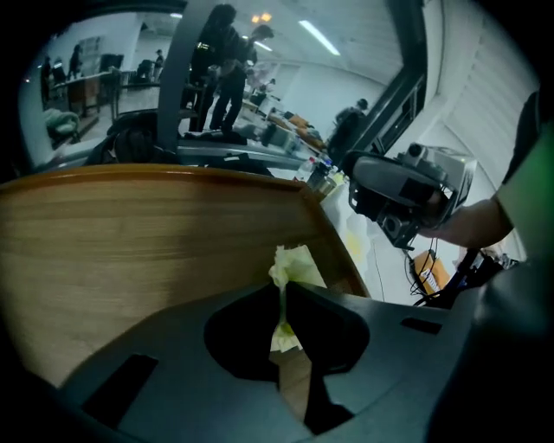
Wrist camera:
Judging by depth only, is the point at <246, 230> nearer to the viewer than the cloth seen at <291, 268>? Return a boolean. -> False
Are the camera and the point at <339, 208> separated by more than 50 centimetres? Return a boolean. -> True
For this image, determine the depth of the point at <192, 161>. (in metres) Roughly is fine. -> 0.51 metres
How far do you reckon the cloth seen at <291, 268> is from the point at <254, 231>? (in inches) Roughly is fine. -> 2 inches
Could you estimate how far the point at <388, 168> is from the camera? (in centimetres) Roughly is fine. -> 9 centimetres
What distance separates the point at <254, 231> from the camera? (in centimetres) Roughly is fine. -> 13 centimetres
